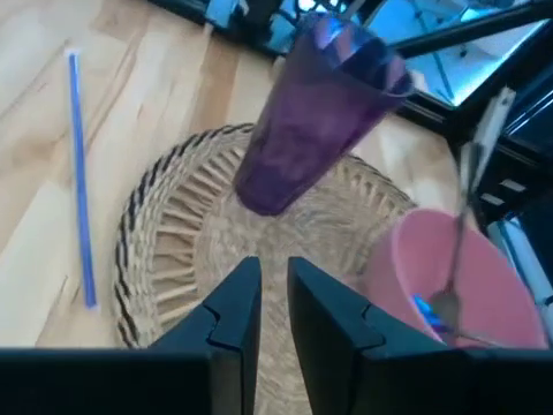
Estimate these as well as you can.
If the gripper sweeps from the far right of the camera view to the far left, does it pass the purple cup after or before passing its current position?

before

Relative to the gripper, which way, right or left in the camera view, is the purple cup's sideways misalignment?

right

